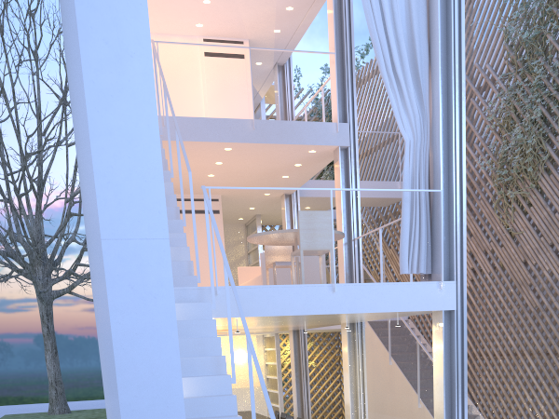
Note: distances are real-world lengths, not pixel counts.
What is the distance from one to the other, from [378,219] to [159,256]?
743 cm

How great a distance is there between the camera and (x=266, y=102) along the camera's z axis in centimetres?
1047

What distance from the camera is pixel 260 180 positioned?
7.74 meters

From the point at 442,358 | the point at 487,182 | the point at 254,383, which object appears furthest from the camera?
the point at 487,182

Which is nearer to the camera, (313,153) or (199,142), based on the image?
(199,142)

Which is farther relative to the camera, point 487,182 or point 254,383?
point 487,182

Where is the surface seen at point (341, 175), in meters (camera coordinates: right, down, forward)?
(0.49, -0.25, 6.65)

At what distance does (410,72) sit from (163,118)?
6.82ft

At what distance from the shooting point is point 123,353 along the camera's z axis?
2336mm

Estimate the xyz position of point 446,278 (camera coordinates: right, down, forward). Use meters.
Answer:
(0.99, 0.37, 4.72)

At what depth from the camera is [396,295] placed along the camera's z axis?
15.0ft

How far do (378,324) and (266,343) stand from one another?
1944 mm

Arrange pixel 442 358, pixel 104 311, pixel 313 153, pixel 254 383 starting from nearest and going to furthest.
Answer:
pixel 104 311, pixel 442 358, pixel 254 383, pixel 313 153

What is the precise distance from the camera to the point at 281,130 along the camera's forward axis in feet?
21.4

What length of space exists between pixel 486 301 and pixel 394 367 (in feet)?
3.78

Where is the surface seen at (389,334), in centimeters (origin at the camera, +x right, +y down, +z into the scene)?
(109, 116, 783)

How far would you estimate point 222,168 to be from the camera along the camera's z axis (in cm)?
721

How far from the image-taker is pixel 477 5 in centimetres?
791

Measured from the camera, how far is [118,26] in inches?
98.2

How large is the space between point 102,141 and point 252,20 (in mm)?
5337

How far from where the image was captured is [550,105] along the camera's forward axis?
6681mm

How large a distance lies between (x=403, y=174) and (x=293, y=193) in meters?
3.65

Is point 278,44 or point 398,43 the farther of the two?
point 278,44
